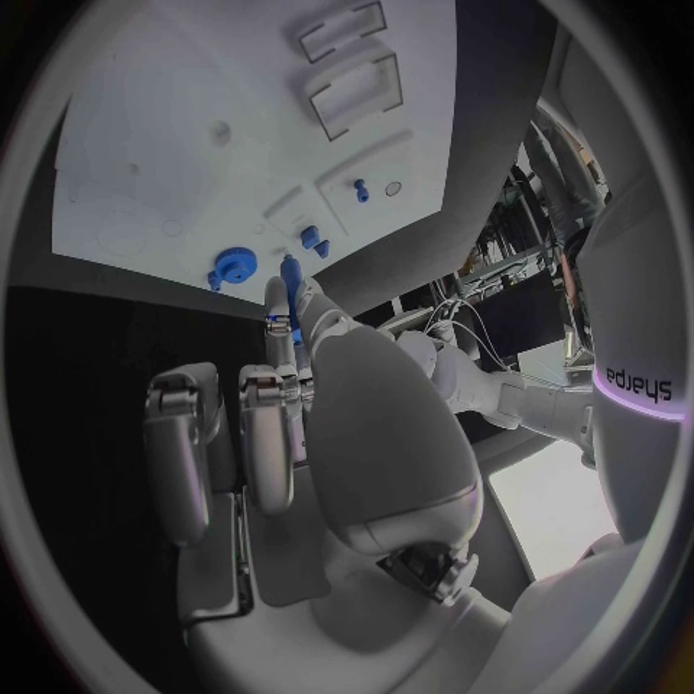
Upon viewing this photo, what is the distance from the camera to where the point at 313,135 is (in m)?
0.133

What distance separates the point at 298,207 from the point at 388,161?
111 mm

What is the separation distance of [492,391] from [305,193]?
1.610ft

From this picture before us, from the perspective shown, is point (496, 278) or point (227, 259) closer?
point (227, 259)

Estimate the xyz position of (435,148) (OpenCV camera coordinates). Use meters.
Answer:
(0.110, -0.188, 0.167)

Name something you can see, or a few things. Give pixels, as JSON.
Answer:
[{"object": "peg", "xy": [294, 279]}]

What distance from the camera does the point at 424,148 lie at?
6.52 inches

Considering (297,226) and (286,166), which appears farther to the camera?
(297,226)

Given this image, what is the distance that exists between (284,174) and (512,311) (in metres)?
1.401

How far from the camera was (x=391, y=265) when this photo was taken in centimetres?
45.3

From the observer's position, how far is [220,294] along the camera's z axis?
30.3 cm

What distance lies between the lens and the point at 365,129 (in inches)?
5.39

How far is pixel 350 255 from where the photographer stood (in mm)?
357

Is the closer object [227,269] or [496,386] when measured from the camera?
[227,269]

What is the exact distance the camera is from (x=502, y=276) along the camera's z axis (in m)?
1.010

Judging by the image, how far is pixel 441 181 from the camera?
0.725 feet

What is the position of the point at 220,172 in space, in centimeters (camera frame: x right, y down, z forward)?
(-10.7, -12.3, 12.4)

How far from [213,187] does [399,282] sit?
0.546m
